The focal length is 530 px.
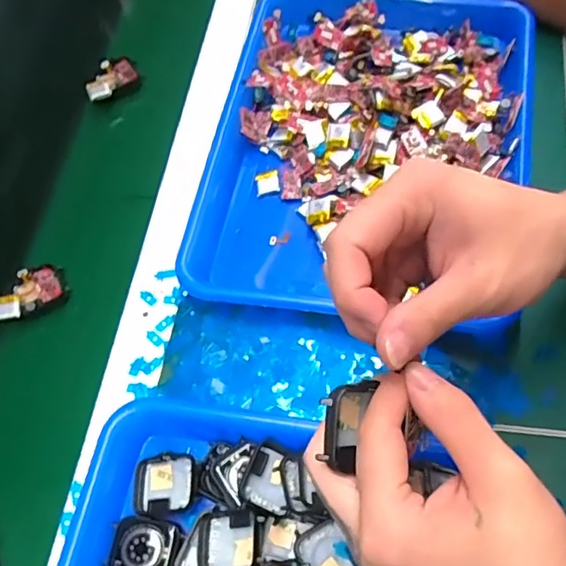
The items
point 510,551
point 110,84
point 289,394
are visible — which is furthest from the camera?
point 110,84

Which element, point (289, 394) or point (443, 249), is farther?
point (289, 394)

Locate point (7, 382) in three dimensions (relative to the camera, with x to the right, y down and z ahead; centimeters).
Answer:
(-20.7, 8.0, 41.6)

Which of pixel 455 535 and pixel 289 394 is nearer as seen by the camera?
pixel 455 535

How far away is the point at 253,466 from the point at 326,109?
297 mm

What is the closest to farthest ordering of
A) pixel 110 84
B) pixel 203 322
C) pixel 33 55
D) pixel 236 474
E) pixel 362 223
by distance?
pixel 362 223
pixel 236 474
pixel 203 322
pixel 110 84
pixel 33 55

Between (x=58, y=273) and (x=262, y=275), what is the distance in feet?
0.539

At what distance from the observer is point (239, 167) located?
1.518 feet

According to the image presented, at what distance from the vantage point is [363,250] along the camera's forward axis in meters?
0.215

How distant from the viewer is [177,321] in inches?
16.03

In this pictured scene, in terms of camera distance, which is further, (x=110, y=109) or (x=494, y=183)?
(x=110, y=109)

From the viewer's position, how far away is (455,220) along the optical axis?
0.217 metres

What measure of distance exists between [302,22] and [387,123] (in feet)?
0.594

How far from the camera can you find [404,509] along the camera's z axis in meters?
0.177

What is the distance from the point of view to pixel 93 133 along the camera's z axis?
21.13 inches

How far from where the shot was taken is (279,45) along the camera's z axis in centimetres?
52.4

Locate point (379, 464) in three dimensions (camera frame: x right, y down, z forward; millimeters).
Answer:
(36, 69, 187)

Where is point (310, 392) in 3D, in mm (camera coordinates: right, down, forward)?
(20, 79, 362)

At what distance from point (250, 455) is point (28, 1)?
3.992 feet

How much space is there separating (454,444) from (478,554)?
4.1cm

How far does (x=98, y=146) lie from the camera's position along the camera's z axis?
1.765 ft

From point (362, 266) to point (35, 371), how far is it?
0.319 meters

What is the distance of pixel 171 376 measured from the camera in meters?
0.387
